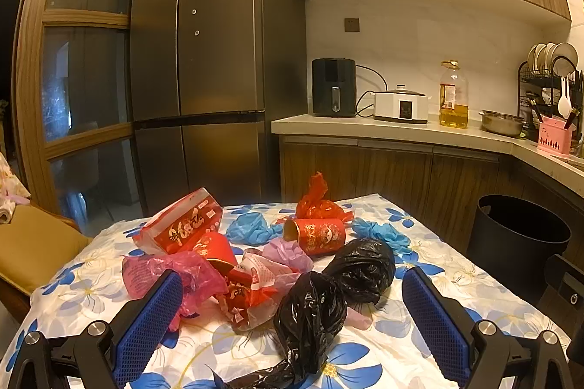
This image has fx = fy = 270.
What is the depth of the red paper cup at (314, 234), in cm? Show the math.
Physical size: about 5.1 cm
Opposite edges: (314, 219), (314, 254)
Size in pixels = 254 - 219 = 35 px
Distance from the camera = focal length * physical size / size in pixels = 270 * 5.1 / 35 = 39.3 cm
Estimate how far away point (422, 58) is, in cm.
119.7
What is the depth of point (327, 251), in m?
0.400
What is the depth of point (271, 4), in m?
0.867
